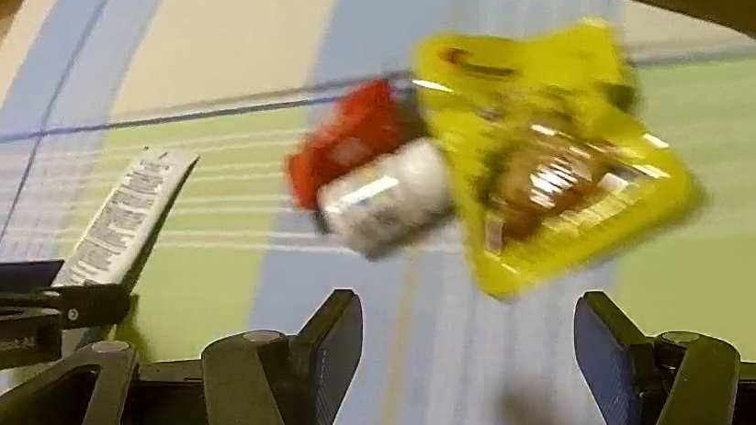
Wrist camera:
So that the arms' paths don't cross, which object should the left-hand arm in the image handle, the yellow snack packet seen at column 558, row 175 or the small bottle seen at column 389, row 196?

the small bottle

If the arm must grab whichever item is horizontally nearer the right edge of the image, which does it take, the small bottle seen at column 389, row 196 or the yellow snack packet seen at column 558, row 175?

the yellow snack packet

